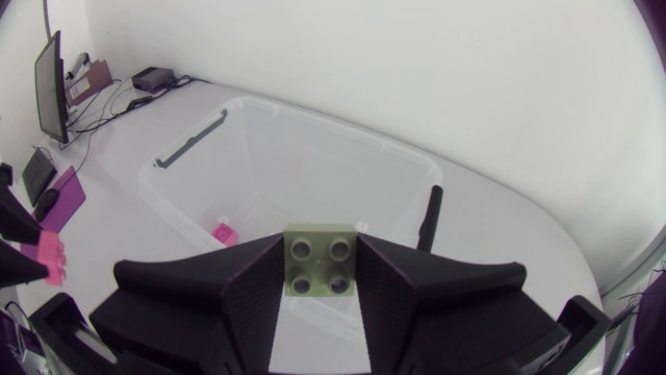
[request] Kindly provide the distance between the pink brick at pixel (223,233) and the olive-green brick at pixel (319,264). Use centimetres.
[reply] Around 27.8 cm.
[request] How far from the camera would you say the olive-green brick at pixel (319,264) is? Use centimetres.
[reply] I'd say 9.8 cm.
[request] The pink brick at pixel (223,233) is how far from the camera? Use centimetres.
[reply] I'd say 32.7 cm.
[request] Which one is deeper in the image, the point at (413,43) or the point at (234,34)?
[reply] The point at (234,34) is further.
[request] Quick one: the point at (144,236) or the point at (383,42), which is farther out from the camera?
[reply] Probably the point at (383,42).
